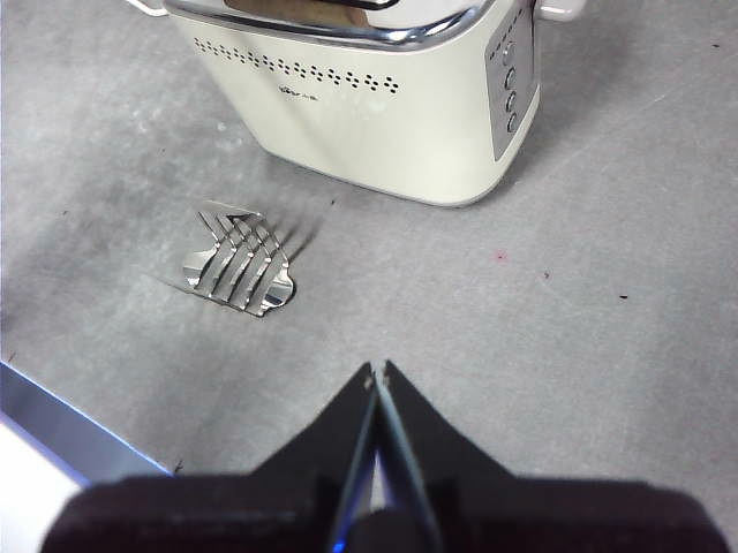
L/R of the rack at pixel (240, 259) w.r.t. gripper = left
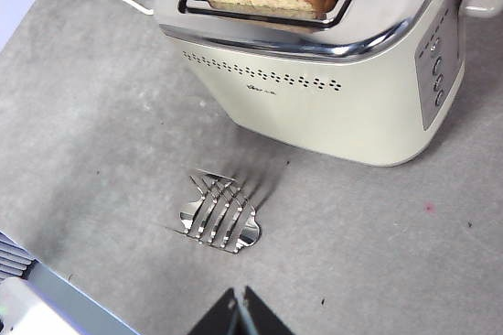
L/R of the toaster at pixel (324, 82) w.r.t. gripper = right
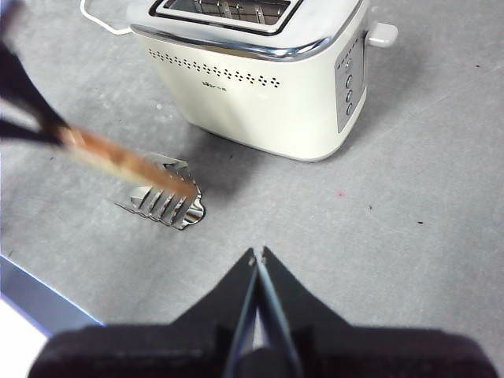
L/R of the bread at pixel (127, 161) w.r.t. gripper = left
